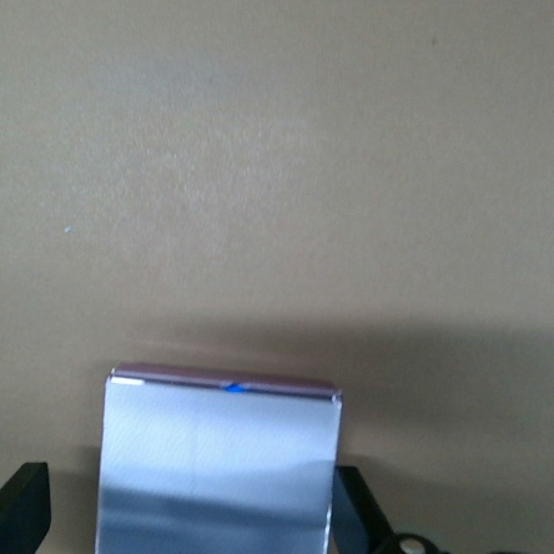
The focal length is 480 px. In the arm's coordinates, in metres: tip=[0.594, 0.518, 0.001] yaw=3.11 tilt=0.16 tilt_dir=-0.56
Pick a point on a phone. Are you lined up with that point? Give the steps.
Phone: pixel (220, 481)
Going straight down, the gripper lands at: (195, 477)
Offset right in the image ≈ 0.009 m
Offset up in the image ≈ 0.003 m
Image right, in the arm's axes = (cos(yaw), sin(yaw)) = (cos(3.11), sin(3.11)) = (-1.000, 0.032)
Image up, in the arm's axes = (-sin(yaw), cos(yaw)) = (-0.032, -1.000)
Move = offset right × image right + offset up × image up = 0.009 × (-1.000, 0.032) + 0.003 × (-0.032, -1.000) = (-0.009, -0.003) m
Goal = tip + move = (0.594, 0.518) + (-0.009, -0.003) = (0.585, 0.515) m
Distance to move = √((-0.009)² + (-0.003)²) = 0.009 m
Lined up (within 0.02 m)? 0.009 < 0.02, so yes
